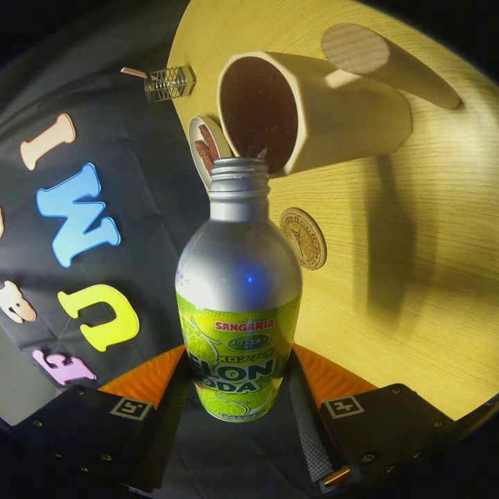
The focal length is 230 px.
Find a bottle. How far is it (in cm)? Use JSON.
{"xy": [238, 291], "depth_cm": 8.5}
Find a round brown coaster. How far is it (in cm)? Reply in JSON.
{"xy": [303, 238], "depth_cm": 31.7}
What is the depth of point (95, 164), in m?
0.61
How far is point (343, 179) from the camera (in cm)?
20.4
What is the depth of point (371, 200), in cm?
18.6
